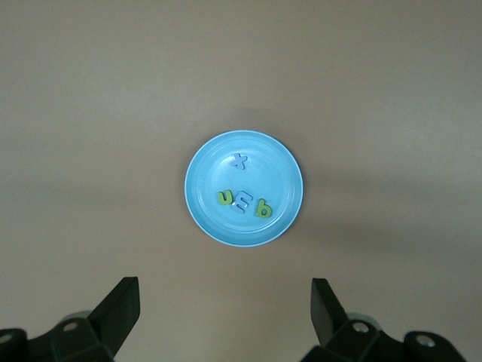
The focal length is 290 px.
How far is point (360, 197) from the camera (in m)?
0.506
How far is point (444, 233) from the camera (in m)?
0.506
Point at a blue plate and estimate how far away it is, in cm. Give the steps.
Location: (243, 186)
Edge pixels: (184, 188), (302, 188)
Size in the image = 302 - 184 = 118 px
Real size ≈ 19.9 cm
Depth = focal length × real size / size in the image = 290 × 19.9 / 118 = 48.9 cm
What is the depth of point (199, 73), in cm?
49.3
